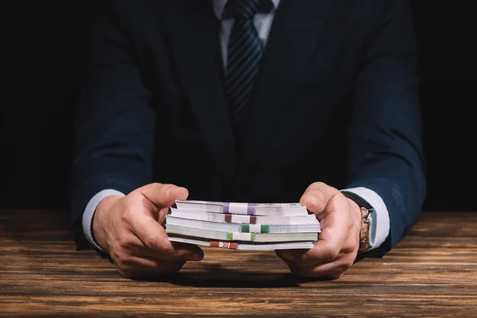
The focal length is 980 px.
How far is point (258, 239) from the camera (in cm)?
89.4
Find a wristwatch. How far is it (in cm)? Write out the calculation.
Location: (364, 220)
Edges: (357, 195), (369, 249)
Size in pixels = sqrt((369 - 357)^2 + (249 - 195)^2) = 55 px
Real size ≈ 5.7 cm
Distance from the camera = focal length * real size / size in pixels = 980 * 5.7 / 55 = 101.6 cm
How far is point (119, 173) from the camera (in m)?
1.157
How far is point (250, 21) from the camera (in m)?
1.252
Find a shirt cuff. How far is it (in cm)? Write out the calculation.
Location: (376, 216)
Edges: (366, 188), (383, 242)
Size in pixels = sqrt((383 - 366)^2 + (242 - 188)^2) = 57 px
Real size ≈ 6.1 cm
Distance from the camera = focal length * real size / size in pixels = 980 * 6.1 / 57 = 104.9 cm
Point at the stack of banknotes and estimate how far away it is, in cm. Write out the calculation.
Location: (242, 226)
Edges: (165, 221), (318, 229)
Size in pixels = sqrt((318 - 165)^2 + (229 - 221)^2) = 153 px
Real size ≈ 14.1 cm
Distance from the camera = focal length * real size / size in pixels = 980 * 14.1 / 153 = 90.3 cm
